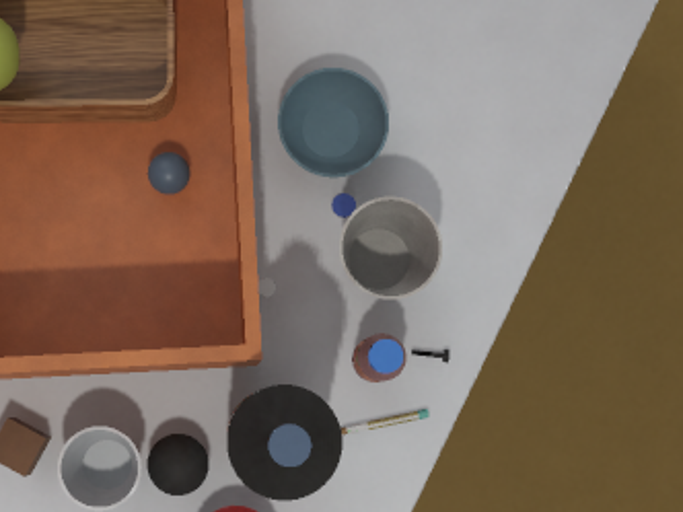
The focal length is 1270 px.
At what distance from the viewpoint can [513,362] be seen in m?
2.016

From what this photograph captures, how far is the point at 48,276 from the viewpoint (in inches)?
46.76

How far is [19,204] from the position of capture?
1.193 metres

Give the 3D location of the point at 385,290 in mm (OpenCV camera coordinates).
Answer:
(41, 33, 1195)

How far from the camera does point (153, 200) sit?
1.205 meters

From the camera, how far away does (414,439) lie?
3.950 ft

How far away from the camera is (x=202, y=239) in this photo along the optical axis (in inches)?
47.44

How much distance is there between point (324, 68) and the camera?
47.35 inches

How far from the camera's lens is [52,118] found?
1.186m
